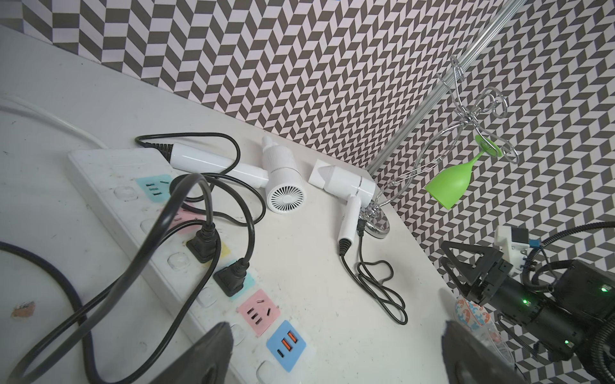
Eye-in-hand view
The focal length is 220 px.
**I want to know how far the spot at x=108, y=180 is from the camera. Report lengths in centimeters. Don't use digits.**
twenty-two centimetres

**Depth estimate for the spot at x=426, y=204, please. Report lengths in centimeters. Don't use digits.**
eighty-two centimetres

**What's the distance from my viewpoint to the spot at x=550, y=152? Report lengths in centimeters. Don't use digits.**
sixty centimetres

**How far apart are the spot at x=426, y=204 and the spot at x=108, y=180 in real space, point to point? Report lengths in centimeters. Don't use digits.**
eighty-six centimetres

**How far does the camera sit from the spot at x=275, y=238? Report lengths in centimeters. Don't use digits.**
thirty-five centimetres

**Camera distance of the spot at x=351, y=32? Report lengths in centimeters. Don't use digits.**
fifty-three centimetres

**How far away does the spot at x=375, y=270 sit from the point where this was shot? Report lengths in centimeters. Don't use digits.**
forty-seven centimetres

